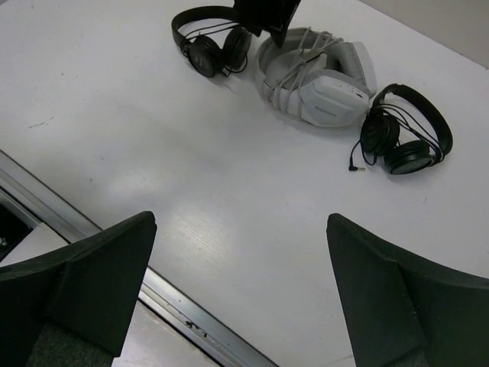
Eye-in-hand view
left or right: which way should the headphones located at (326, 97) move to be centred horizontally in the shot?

Left

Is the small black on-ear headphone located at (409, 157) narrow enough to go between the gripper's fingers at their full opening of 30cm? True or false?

True

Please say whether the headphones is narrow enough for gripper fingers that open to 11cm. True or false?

False

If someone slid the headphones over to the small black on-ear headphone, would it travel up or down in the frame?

Down

